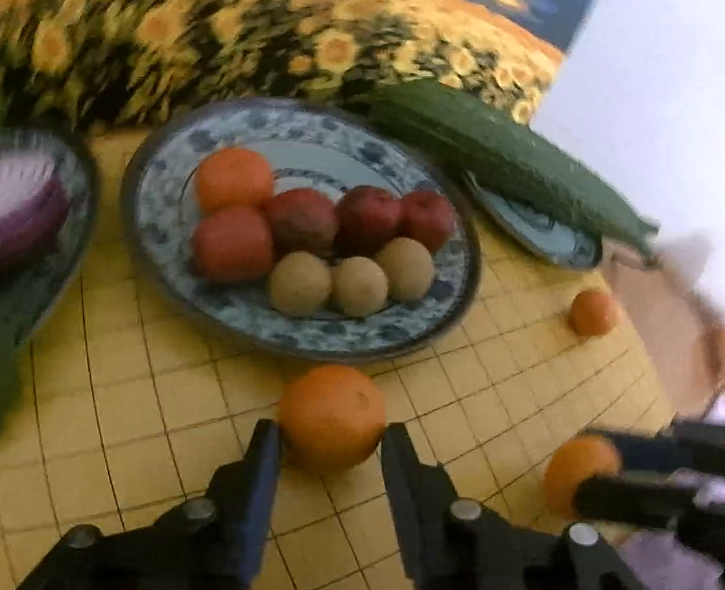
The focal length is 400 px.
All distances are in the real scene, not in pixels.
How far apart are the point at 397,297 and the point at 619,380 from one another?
17.6 cm

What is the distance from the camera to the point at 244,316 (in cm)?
14.0

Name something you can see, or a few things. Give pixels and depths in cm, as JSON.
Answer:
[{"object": "orange", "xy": [331, 415], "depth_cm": 11.0}, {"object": "yellow grid board", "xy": [117, 421], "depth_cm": 11.1}, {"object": "blue patterned fruit plate", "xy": [163, 259], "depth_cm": 13.9}]

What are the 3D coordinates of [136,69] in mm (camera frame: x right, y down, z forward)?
(-122, -132, 172)

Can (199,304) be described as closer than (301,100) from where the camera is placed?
Yes

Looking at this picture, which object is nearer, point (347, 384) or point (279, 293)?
point (347, 384)

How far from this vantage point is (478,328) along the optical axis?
7.71 inches

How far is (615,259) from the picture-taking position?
332mm

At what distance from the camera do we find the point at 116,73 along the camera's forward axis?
0.17 meters

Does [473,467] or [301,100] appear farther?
[301,100]

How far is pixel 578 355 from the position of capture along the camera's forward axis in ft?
0.71

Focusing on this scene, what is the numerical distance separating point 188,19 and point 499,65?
0.23m

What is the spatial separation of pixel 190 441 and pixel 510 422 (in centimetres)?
13.8

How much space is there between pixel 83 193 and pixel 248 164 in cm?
7.6

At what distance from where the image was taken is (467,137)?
220mm

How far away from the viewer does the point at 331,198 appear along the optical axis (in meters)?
0.20

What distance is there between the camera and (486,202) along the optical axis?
24.4 cm

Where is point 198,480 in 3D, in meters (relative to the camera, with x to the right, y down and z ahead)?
(-0.053, 0.060, 0.111)
